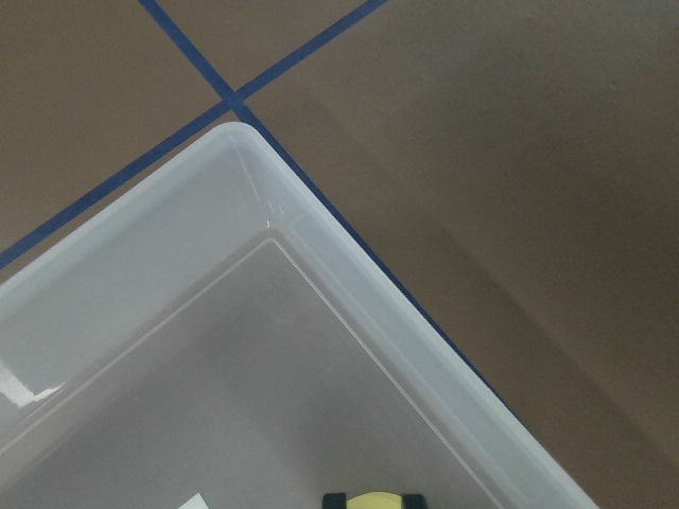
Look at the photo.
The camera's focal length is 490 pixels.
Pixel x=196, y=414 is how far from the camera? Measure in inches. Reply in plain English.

Roughly 11.0 in from the viewpoint.

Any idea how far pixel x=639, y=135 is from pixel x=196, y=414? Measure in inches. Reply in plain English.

About 12.9 in apart.

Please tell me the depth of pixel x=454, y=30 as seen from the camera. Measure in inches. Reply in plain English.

Its depth is about 14.0 in.

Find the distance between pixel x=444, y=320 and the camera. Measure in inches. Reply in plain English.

I'd say 11.5 in.

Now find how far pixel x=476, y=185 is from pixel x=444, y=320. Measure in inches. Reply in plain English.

Just about 3.6 in.

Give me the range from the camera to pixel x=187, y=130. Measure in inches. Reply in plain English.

13.3 in from the camera.

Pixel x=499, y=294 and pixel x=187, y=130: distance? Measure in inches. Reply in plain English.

My estimate is 9.1 in.

